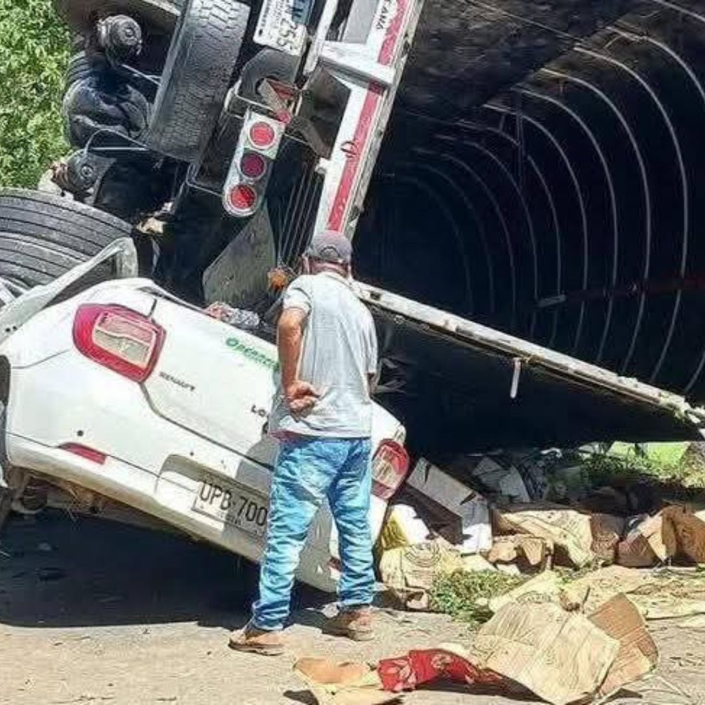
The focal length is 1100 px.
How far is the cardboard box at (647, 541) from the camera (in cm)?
539.1
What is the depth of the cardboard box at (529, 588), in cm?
446.9
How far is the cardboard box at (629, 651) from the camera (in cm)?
395.9
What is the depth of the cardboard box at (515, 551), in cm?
513.7
